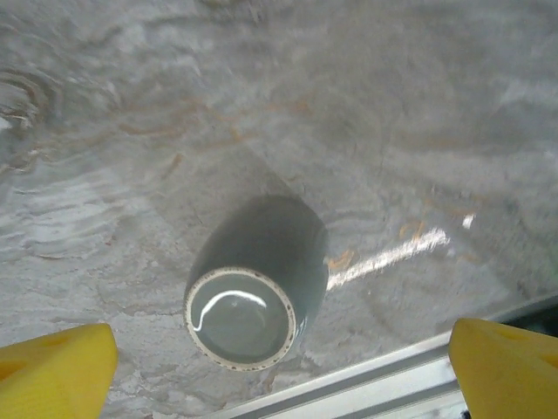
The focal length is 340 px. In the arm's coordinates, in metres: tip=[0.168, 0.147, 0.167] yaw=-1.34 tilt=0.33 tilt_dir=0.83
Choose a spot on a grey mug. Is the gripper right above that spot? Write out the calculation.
Grey mug: pixel (257, 288)
Spot straight below the gripper: (322, 223)
Error right in the picture ≈ -0.021 m
Error up in the picture ≈ -0.007 m
Picture right, in the arm's axes = (cos(yaw), sin(yaw)) = (cos(-1.34), sin(-1.34)) = (0.229, -0.973)
Picture up, in the arm's axes = (-sin(yaw), cos(yaw)) = (0.973, 0.229)
Move = error right × picture right + error up × picture up = -0.021 × (0.229, -0.973) + (-0.007) × (0.973, 0.229) = (-0.012, 0.019) m
Goal = tip + move = (0.168, 0.147) + (-0.012, 0.019) = (0.156, 0.166) m
Distance to move = √((-0.012)² + 0.019²) = 0.022 m
Lined up (within 0.02 m)? 0.022 ≥ 0.02, so no
